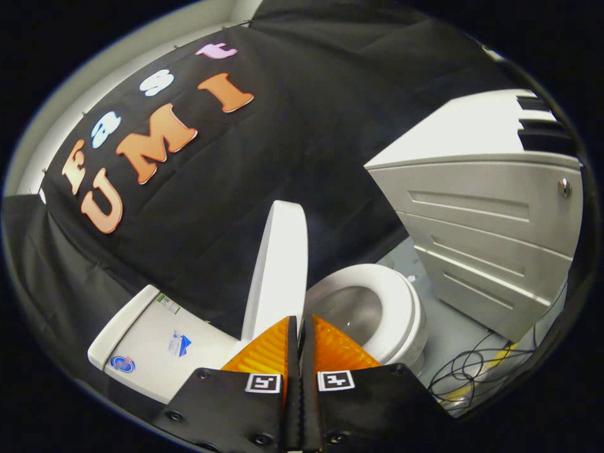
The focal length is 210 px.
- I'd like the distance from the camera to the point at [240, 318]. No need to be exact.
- Estimated at 116 cm.
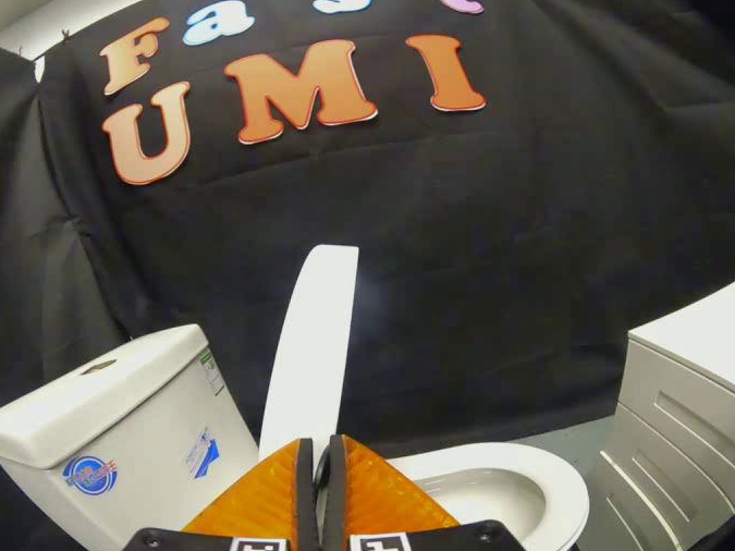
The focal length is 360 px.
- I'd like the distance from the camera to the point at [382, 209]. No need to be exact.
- Estimated at 96 cm.
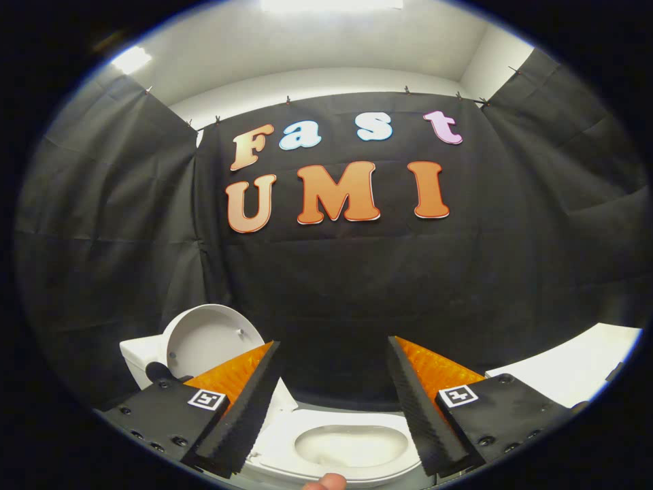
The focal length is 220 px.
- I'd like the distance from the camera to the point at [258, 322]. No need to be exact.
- Estimated at 111 cm.
